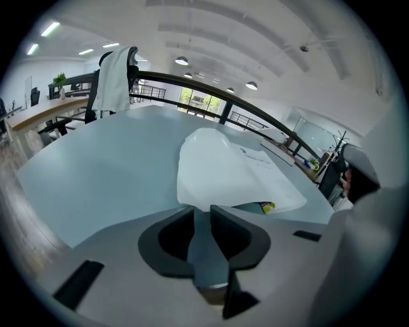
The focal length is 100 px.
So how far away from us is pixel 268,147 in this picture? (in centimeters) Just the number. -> 60.3
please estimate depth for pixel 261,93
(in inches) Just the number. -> 164.7
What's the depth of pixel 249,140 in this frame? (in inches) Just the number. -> 24.4
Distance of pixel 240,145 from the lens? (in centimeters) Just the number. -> 43.9
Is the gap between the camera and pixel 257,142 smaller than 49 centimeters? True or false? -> False.
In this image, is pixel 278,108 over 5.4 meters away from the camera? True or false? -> False.
